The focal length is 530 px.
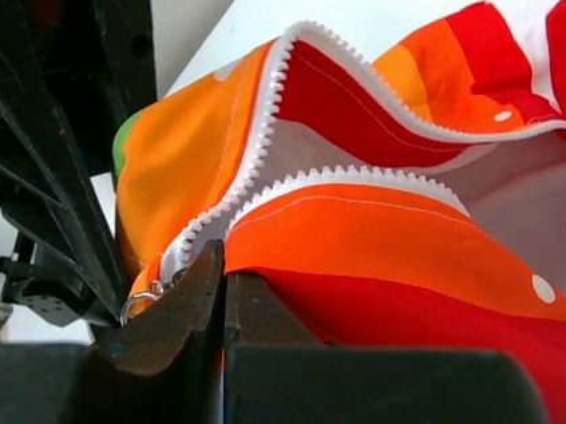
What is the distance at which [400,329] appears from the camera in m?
0.123

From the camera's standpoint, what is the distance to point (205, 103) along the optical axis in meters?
0.170

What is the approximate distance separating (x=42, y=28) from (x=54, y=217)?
68 millimetres

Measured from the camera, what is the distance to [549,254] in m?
0.301

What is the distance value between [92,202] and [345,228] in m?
0.082

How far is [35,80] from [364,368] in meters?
0.156

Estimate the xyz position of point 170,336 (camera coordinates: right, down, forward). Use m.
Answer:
(-0.017, 0.019, 0.081)

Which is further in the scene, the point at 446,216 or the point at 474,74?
the point at 474,74

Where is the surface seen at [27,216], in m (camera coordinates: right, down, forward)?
(-0.094, 0.002, 0.188)

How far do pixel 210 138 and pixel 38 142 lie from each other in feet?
0.174

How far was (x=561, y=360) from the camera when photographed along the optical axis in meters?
0.134

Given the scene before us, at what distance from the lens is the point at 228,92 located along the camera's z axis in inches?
6.63

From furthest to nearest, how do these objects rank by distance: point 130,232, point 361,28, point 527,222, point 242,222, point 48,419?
point 361,28
point 527,222
point 130,232
point 242,222
point 48,419

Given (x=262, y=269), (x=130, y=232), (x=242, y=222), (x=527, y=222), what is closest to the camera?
(x=262, y=269)

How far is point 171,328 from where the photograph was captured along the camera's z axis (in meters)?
0.084

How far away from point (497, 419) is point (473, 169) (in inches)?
12.74

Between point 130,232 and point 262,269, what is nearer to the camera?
point 262,269

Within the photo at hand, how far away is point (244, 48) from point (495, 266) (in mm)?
546

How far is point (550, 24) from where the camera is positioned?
0.334 meters

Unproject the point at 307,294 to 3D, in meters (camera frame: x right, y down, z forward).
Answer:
(0.005, 0.018, 0.118)

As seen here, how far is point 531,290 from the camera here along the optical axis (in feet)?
0.469

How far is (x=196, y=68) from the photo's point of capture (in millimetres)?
704
